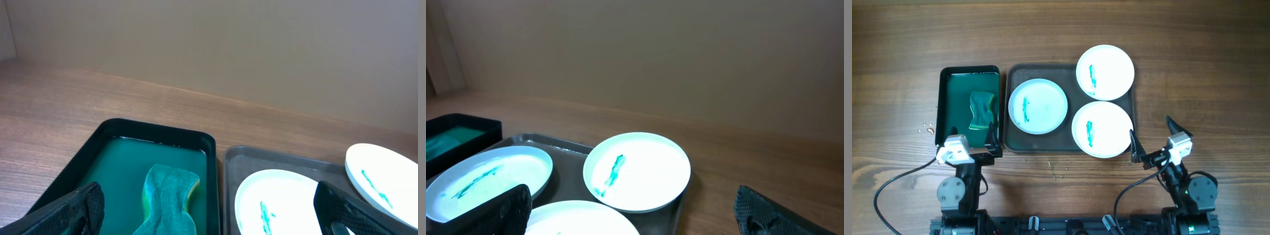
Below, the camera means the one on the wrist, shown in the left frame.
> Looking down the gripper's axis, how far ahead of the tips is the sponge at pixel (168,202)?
Depth-wise, along the approach, the sponge at pixel (168,202) lies in front of the fingers by 10.5 cm.
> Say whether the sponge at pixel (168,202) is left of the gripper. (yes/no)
yes
